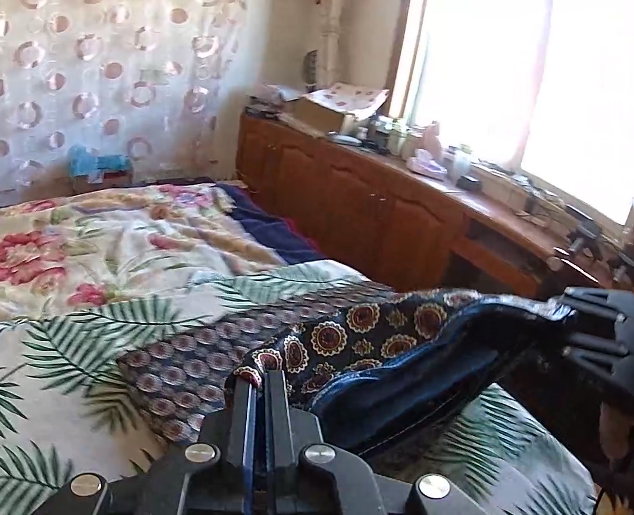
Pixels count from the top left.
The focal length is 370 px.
distance from camera to the palm-leaf bedspread located at x=32, y=399?
19.6 centimetres
